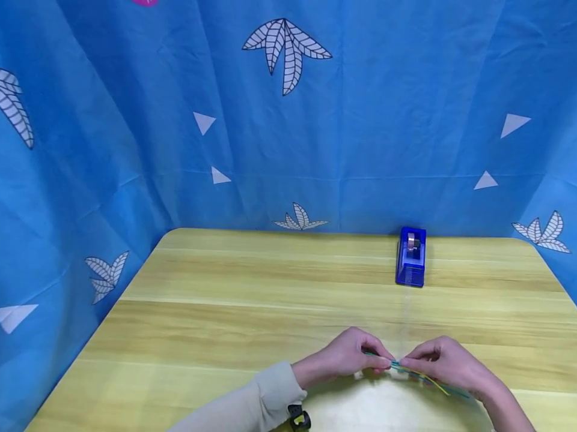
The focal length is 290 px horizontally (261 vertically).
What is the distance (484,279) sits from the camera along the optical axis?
2.141 feet

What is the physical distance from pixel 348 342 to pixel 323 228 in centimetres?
37.3

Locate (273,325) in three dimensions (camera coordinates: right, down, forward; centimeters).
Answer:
(-2.9, 25.1, 60.6)

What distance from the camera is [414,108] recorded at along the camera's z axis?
0.531 meters

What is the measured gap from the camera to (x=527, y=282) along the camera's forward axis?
630 mm

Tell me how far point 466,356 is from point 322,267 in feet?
1.178

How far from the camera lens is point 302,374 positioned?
437 mm

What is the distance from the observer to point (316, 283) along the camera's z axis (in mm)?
679

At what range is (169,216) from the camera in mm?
855

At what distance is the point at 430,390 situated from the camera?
0.473 m

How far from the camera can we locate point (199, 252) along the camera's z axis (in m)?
0.786

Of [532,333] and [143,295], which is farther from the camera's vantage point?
[143,295]

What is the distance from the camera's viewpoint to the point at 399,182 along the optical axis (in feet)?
2.109

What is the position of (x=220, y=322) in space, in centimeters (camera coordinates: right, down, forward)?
(-13.9, 24.8, 62.5)

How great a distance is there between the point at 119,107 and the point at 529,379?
3.204 ft

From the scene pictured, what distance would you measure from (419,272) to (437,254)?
0.150m

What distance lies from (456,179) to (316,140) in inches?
13.02

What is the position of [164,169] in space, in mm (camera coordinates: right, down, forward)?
(-301, -126, 748)

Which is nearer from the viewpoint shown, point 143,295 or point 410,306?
point 410,306

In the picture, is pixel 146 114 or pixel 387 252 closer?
pixel 146 114

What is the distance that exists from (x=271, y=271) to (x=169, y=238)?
331mm
